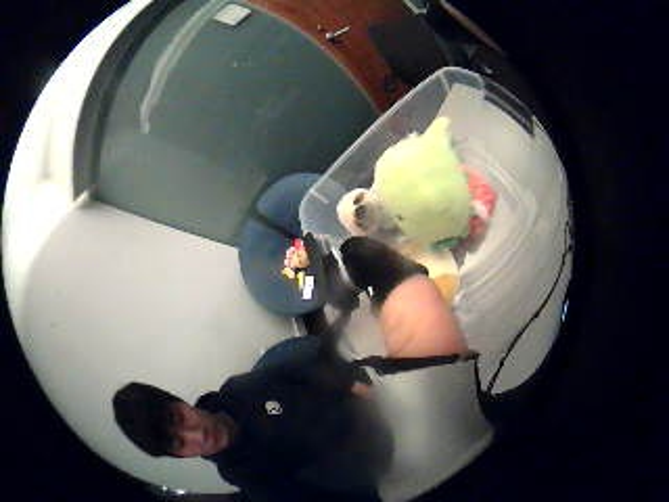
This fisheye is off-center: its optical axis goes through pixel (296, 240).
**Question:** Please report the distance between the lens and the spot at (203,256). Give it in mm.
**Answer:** 1180 mm

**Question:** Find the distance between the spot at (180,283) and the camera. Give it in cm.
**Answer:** 92 cm

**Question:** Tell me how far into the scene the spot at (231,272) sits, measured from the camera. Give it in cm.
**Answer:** 125 cm

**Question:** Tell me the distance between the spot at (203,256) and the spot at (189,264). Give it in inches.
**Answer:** 6 in

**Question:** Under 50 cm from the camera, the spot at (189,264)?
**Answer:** nope

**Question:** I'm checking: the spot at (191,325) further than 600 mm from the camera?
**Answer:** yep

